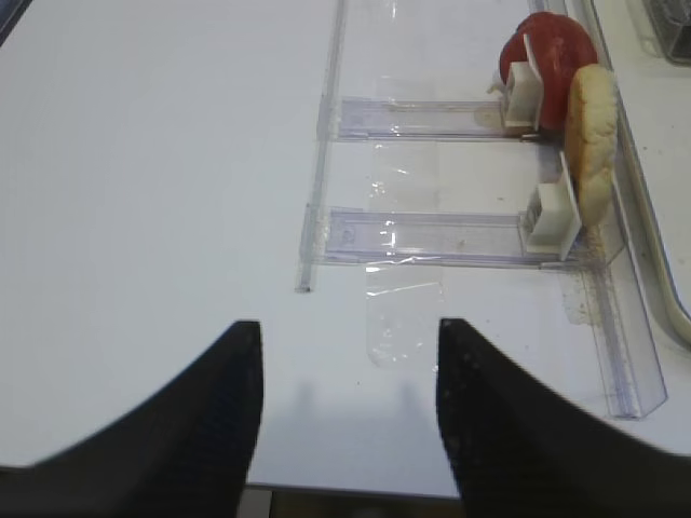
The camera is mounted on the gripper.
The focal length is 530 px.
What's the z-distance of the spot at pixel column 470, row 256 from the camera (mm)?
315 mm.
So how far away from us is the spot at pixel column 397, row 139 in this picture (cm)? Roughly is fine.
37 cm.
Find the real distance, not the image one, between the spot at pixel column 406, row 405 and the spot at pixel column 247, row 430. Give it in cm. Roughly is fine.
18 cm.
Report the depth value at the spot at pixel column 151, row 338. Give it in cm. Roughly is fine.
30 cm.
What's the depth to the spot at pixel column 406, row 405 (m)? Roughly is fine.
0.27 m.
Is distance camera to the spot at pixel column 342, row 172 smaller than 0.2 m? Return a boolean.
False
